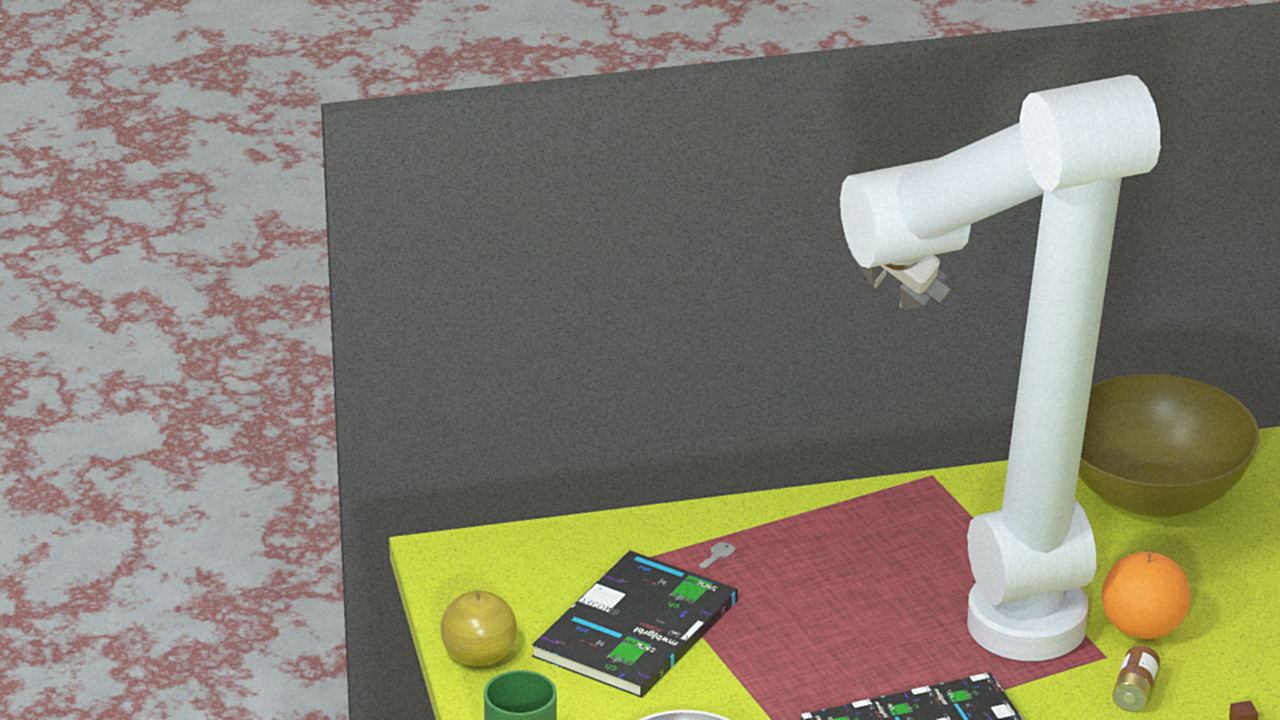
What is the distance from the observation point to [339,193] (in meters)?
4.343

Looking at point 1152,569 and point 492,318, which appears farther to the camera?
point 492,318

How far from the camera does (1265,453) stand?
4368mm

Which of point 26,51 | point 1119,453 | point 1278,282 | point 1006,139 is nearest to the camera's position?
point 1006,139

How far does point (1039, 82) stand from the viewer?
14.597ft

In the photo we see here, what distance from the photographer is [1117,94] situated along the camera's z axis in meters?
3.729

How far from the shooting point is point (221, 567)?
225.72 inches

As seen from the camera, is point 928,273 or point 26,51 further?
point 26,51

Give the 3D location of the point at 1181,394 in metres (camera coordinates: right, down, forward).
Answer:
(0.544, 0.035, 4.354)

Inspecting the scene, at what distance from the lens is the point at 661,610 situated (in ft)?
13.523

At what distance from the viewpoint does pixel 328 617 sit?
18.510 ft

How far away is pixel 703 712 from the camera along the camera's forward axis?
396.5 cm

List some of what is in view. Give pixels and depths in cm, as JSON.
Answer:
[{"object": "battery", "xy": [1136, 678], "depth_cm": 400.6}, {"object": "key", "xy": [718, 553], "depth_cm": 421.7}]

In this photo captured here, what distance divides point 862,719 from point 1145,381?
574 mm

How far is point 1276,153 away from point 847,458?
56.0 cm

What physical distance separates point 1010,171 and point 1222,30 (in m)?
0.736

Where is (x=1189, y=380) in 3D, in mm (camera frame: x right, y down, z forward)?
(551, 21, 4345)

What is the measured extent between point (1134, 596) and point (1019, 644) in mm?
117
